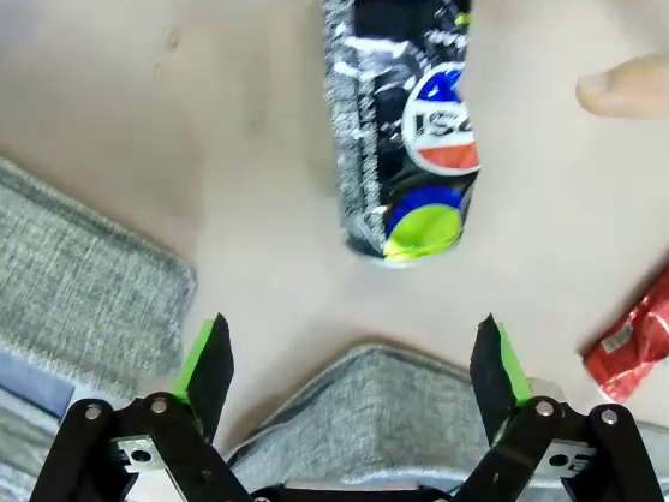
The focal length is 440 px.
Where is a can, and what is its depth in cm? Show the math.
Location: (404, 108)
Endpoints: (326, 99), (460, 94)
Size in pixels = sqrt((460 - 326)^2 + (99 - 94)^2) = 134 px
Physical size: about 4.3 cm
Distance from the camera = focal length * physical size / size in pixels = 440 * 4.3 / 134 = 14.1 cm
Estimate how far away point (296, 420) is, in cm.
24.3
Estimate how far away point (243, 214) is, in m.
0.197
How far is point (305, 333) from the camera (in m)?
0.241
